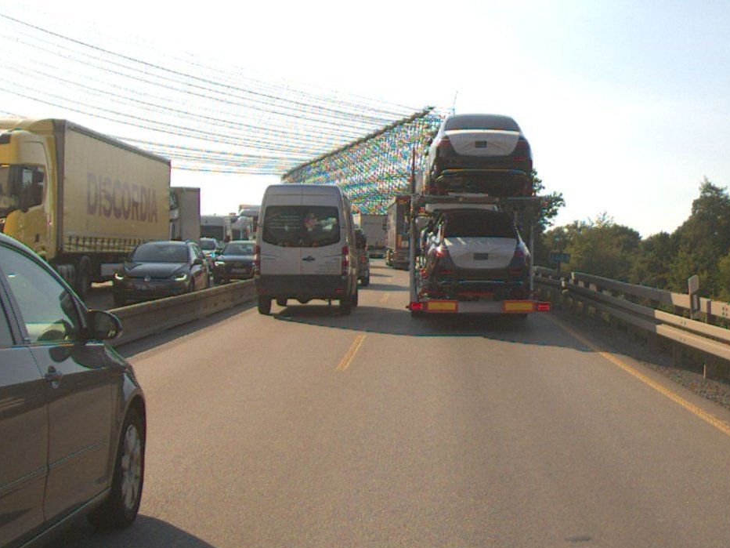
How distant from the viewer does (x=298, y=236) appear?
2581 centimetres

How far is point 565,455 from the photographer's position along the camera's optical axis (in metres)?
9.19

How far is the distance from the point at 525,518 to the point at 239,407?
17.7 ft

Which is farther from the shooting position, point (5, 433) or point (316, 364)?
point (316, 364)

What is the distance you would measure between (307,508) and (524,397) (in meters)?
5.80

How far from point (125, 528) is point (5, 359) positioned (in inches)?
69.4

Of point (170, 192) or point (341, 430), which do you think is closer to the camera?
point (341, 430)

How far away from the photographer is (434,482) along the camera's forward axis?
833 cm

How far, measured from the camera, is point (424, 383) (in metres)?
14.2

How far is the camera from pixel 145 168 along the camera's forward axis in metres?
38.7

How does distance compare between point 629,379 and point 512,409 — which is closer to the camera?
point 512,409

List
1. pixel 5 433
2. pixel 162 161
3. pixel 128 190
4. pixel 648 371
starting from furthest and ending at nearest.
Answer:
pixel 162 161 → pixel 128 190 → pixel 648 371 → pixel 5 433

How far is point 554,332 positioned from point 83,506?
55.0 feet

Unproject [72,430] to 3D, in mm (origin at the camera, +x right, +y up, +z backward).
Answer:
(-1311, -670, -5906)

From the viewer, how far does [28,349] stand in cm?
554

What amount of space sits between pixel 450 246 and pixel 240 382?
841cm

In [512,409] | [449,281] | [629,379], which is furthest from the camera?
[449,281]

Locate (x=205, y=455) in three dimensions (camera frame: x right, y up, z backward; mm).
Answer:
(-1137, -1235, -9309)

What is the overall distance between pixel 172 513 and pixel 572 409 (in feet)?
17.9

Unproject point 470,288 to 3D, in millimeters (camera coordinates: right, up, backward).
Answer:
(2175, -283, -26029)

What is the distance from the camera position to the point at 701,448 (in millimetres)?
9577

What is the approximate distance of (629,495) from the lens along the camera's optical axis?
774 centimetres

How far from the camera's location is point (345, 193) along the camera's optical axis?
2765 cm
